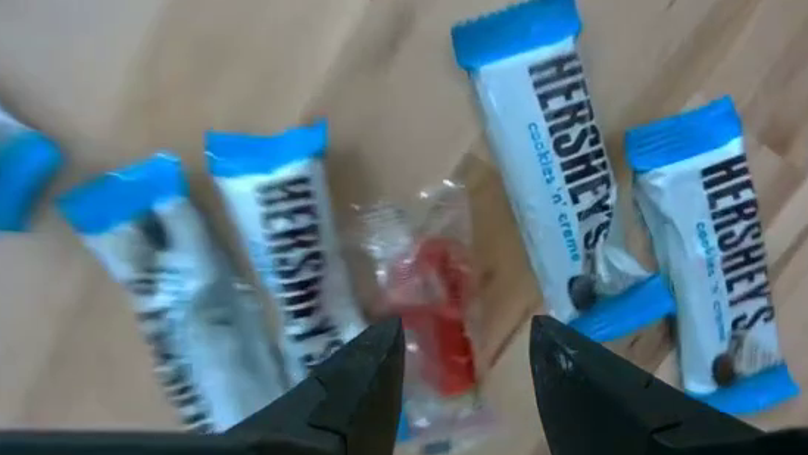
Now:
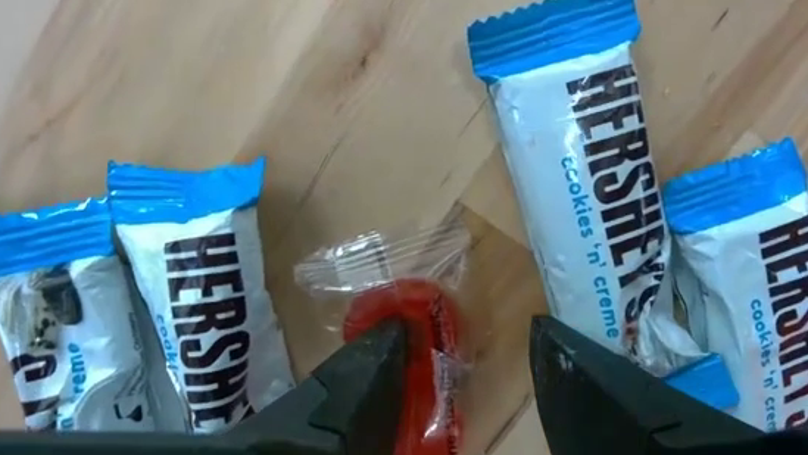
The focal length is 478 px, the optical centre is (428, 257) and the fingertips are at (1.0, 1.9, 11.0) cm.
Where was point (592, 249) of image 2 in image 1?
[555, 192]
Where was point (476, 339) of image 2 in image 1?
[483, 263]
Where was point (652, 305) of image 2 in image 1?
[605, 237]
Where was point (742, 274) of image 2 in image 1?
[688, 202]
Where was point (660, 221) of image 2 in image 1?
[606, 170]
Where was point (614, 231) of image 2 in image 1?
[571, 178]
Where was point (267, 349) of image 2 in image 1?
[335, 270]
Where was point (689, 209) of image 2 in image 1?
[646, 153]
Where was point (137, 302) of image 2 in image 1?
[228, 231]
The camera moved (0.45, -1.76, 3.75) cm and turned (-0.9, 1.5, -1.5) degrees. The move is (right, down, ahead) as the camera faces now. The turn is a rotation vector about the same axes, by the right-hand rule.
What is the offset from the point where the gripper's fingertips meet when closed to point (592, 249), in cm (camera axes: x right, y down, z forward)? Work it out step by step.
Match in image 1: (555, 192)
Lens distortion: small
Corrected for the turn = (555, 192) rotated by (0.9, -1.5, 1.5) degrees = (544, 188)
Shift in y = 188 − 249 = -61 px
Pixels from centre = 188 − 257 = -69 px
Depth = (focal length × move down − pixels from centre × move ahead) / shift = (478 × (-1.76) − (-69) × 3.75) / (-61) = (-841.28 − (-258.75)) / (-61) = -582.53 / (-61) = 9.5 cm
Right of the camera = (x − centre x) × depth / focal length = (592 − 428) × 9.5 / 478 = 3.3 cm
Down from the camera = (y − centre y) × depth / focal length = (249 − 257) × 9.5 / 478 = -0.2 cm
From the fingertips = (right, down, depth) − fingertips = (3.3, -0.2, 9.5) − (1.0, 1.9, 11.0) = (2.3, -2.1, -1.5) cm
Between the fingers? no
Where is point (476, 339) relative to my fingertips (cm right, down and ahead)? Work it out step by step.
Match in image 1: (483, 263)
Lens distortion: small
Corrected for the turn = (483, 263) rotated by (0.9, -1.5, 1.5) degrees = (470, 257)
Shift in y = 257 − 339 = -82 px
Pixels from centre = 257 − 257 = 0 px
Depth = (focal length × move down − pixels from centre × move ahead) / shift = (478 × (-1.76) − 0 × 3.75) / (-82) = (-841.28 − 0) / (-82) = -841.28 / (-82) = 10.3 cm
Right of the camera = (x − centre x) × depth / focal length = (476 − 428) × 10.3 / 478 = 1.0 cm
Down from the camera = (y − centre y) × depth / focal length = (339 − 257) × 10.3 / 478 = 1.8 cm
From the fingertips = (right, down, depth) − fingertips = (1.0, 1.8, 10.3) − (1.0, 1.9, 11.0) = (0.0, -0.1, -0.7) cm
Between the fingers? yes
